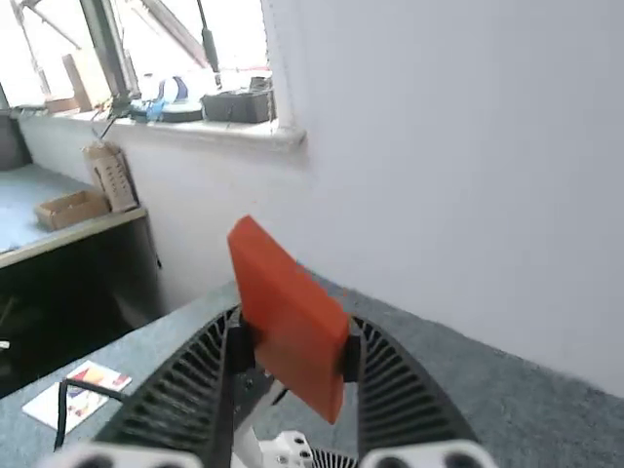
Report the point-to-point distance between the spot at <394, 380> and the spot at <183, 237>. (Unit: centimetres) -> 132.8 centimetres
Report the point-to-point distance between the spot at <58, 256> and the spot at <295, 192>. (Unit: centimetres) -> 135.4 centimetres
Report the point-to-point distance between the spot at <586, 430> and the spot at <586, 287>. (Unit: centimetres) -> 15.5 centimetres
